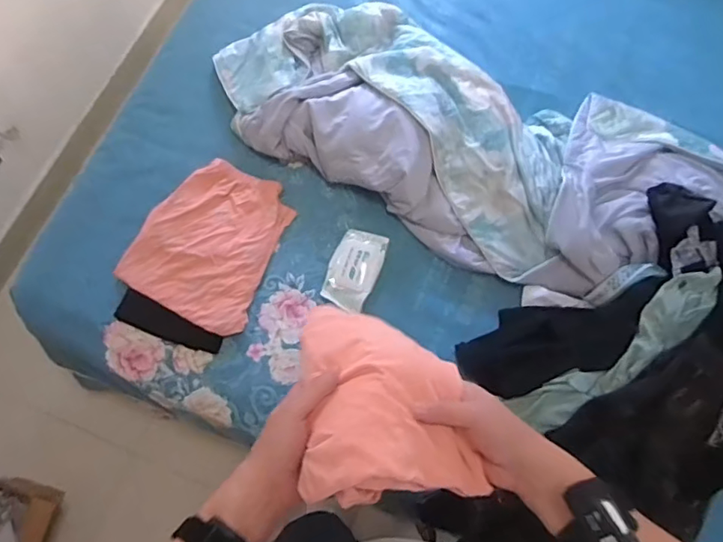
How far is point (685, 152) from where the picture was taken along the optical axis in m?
1.128

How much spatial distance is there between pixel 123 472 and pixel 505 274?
1.092 meters

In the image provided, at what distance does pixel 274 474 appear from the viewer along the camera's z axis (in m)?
0.475

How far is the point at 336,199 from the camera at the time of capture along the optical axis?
3.669 feet

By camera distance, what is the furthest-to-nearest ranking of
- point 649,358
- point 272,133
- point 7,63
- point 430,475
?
1. point 7,63
2. point 272,133
3. point 649,358
4. point 430,475

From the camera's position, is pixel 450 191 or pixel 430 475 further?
pixel 450 191

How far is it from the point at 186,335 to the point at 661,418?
0.862 m

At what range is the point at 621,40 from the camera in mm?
1322

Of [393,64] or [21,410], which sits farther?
[21,410]

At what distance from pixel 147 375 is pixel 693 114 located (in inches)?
53.03

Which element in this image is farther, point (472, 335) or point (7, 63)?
point (7, 63)

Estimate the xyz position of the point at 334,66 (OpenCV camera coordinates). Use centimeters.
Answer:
(-5.9, -44.8, 118.6)

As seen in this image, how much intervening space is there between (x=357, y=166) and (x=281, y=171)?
0.177m

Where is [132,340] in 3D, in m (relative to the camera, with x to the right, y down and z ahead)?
(-0.425, 0.129, 1.005)

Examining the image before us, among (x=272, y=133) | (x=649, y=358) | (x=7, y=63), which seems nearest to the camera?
(x=649, y=358)

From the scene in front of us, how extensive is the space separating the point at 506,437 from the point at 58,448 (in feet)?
4.291

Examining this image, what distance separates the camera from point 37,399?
1.402 m

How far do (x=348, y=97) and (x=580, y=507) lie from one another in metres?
0.858

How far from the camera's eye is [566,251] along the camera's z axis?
1.042m

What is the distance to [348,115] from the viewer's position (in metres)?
1.059

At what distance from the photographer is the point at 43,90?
149.0 centimetres

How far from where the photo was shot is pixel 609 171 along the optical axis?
42.72 inches

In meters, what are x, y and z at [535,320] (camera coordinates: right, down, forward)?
(0.314, 0.089, 0.982)
